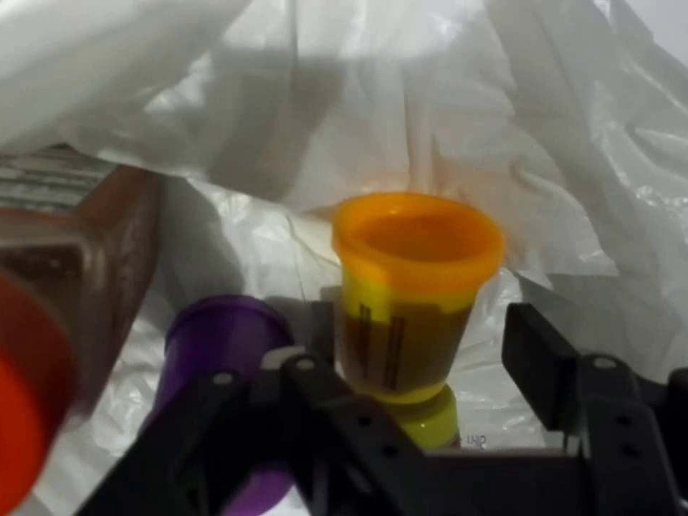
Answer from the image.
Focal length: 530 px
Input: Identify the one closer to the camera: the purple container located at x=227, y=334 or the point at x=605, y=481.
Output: The point at x=605, y=481.
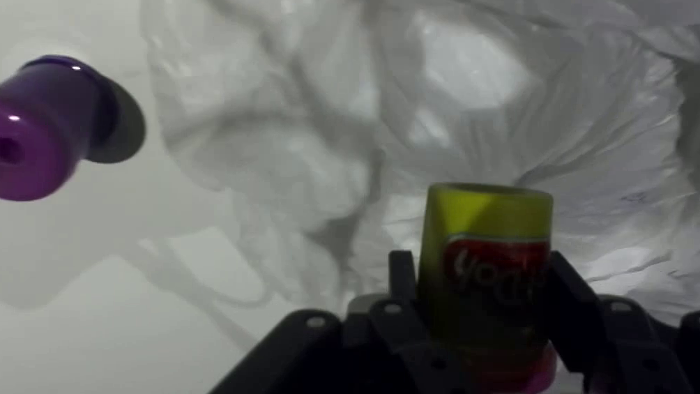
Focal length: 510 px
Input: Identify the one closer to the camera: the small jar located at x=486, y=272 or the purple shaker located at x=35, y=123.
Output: The small jar.
